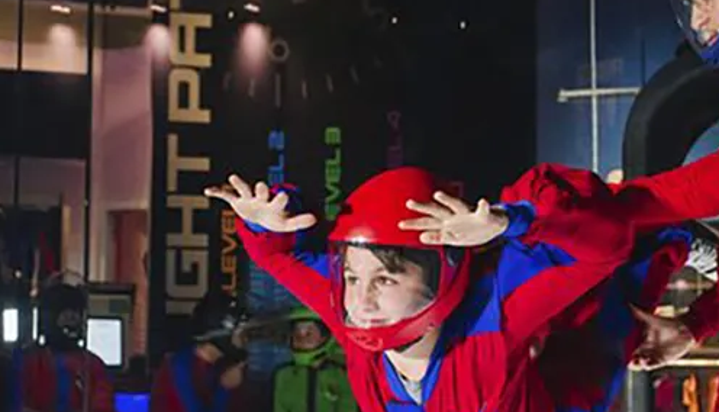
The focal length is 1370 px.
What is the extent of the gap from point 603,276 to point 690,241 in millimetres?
397

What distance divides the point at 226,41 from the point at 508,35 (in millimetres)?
1100

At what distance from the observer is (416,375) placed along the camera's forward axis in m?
2.36

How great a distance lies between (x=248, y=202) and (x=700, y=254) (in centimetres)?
88

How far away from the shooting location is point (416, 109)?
5333 millimetres

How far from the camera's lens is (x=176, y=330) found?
5.18m

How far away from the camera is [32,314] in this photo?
512 centimetres

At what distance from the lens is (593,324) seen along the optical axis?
8.17 feet

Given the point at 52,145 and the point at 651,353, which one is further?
the point at 52,145

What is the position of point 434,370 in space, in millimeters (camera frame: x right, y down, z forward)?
(128, 281, 2325)

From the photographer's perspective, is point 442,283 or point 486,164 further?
point 486,164

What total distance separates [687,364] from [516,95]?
1244mm

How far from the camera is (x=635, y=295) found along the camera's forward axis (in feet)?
8.33

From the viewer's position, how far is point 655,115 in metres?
4.71

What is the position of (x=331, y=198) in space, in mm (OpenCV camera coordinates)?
(-107, -30, 5195)

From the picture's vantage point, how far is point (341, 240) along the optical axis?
7.38 ft

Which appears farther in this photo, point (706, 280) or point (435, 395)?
point (706, 280)

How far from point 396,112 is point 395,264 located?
124 inches

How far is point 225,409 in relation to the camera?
5.31 meters

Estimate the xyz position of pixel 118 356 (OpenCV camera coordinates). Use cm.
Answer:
(-90, 56, 511)

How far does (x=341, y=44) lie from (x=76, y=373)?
5.28 ft
